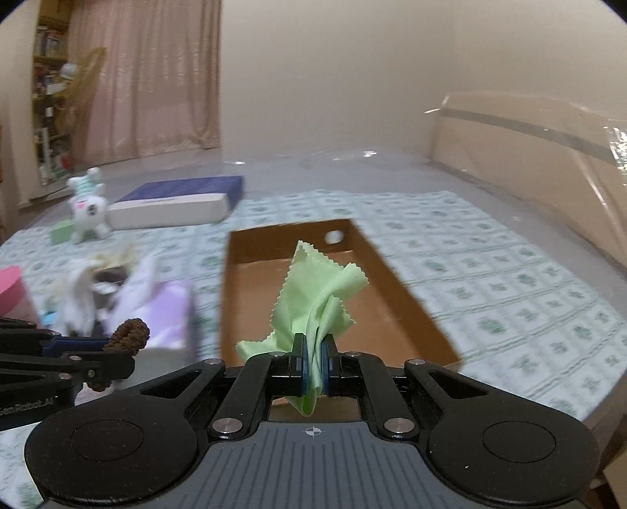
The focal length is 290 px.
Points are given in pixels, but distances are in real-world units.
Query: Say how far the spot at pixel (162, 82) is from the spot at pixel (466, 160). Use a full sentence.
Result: The distance from the spot at pixel (162, 82) to the spot at pixel (466, 160) is 211.3 cm.
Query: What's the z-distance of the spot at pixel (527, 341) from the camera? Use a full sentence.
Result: Looking through the camera, the spot at pixel (527, 341) is about 34.1 cm away.
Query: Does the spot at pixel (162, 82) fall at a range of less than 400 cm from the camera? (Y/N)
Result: Y.
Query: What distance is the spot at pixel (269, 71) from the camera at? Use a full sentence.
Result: Relative to the camera, the spot at pixel (269, 71) sits at a depth of 120.0 cm.
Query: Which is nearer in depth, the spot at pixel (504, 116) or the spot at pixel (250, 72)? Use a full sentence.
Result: In the depth comparison of the spot at pixel (504, 116) and the spot at pixel (250, 72), the closer one is the spot at pixel (504, 116).
